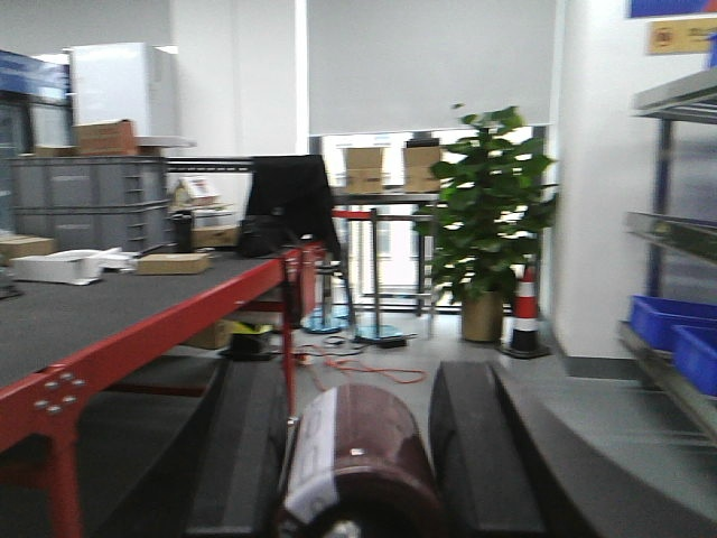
Input: What depth does the camera see the dark maroon cylindrical capacitor at column 364, row 460 at? Tell me briefly.
Output: 3.4 inches or so.
Input: So how far is the point at column 389, row 424 from the dark maroon cylindrical capacitor at column 364, row 460? Answer in a sentence.
Output: That's roughly 0.6 inches.
Input: What is the range offset of the point at column 67, row 333 behind the point at column 279, row 473? Tell me briefly.
Output: 38.9 inches.
Input: Estimate the distance between the camera and the point at column 18, row 302. Tell me briefly.
Output: Maybe 51.0 inches.
Input: Determine whether the point at column 557, row 196 or the point at column 389, row 424 is closer to the camera. Answer in a sentence.
Output: It's the point at column 389, row 424.
Input: At what distance from the camera does the point at column 215, row 409 appear? Tell me briefly.
Output: Close to 3.6 inches.
Input: The point at column 505, row 441 — depth? Answer in a sentence.
Output: It's about 3.4 inches away.
